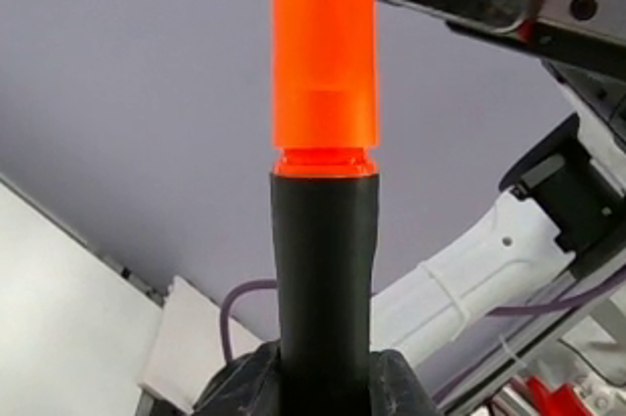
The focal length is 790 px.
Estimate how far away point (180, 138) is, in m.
0.721
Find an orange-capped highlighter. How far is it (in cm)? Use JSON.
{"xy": [326, 71], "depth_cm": 11.2}
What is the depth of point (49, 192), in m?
0.734
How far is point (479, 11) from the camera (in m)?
0.171
